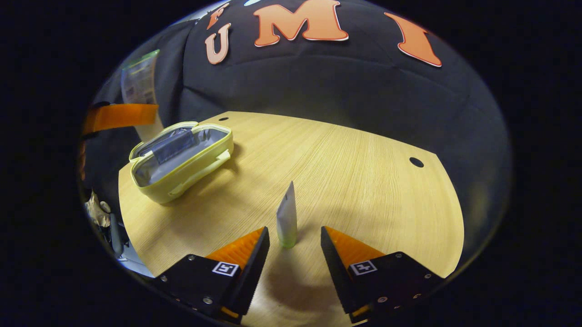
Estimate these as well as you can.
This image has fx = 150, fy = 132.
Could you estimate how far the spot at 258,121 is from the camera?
58.9 cm
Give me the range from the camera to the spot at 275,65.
42.8 cm
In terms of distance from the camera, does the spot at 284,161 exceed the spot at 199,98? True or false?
False
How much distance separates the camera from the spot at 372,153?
37.7 cm
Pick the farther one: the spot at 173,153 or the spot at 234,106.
The spot at 234,106
